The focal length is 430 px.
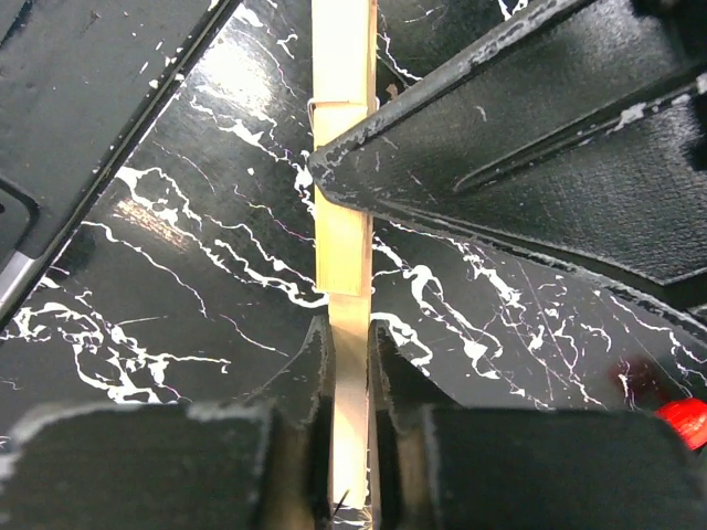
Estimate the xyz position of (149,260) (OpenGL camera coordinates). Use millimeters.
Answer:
(-124, 6, -257)

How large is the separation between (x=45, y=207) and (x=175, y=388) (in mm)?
139

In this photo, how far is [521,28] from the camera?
0.07 m

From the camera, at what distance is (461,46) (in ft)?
0.76

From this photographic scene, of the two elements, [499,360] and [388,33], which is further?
[499,360]

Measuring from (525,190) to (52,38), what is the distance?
0.763 feet

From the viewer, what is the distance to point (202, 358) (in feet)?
0.95

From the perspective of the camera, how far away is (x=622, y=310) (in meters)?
0.32

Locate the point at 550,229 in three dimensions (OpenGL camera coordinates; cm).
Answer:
(4.0, 0.8, -8.9)

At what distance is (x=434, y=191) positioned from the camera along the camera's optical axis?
0.10 metres

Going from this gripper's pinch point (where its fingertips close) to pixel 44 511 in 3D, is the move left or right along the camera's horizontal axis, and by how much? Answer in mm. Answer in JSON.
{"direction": "left", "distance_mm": 20}

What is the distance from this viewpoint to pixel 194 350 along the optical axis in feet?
0.94

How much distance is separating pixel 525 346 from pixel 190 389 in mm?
244

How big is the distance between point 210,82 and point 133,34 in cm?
4.0

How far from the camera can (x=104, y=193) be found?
0.24 metres

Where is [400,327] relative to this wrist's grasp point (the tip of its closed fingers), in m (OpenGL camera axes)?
(0.031, -0.021, -0.151)

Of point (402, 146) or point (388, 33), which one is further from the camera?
point (388, 33)

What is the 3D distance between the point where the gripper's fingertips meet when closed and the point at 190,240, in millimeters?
148

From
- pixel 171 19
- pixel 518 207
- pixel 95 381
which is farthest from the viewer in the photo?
pixel 95 381

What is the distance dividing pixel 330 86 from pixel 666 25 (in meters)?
0.07

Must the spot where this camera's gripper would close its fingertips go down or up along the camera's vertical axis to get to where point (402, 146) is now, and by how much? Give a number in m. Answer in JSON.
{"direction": "up", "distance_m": 0.046}

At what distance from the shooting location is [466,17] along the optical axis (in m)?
0.23

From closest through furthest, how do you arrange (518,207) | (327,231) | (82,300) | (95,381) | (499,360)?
1. (518,207)
2. (327,231)
3. (82,300)
4. (95,381)
5. (499,360)

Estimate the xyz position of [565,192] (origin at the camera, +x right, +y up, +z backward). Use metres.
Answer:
(0.041, 0.015, -0.085)

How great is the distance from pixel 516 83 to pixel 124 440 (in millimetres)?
83

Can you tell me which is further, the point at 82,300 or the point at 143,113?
the point at 82,300

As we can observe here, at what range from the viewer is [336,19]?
9.9 cm
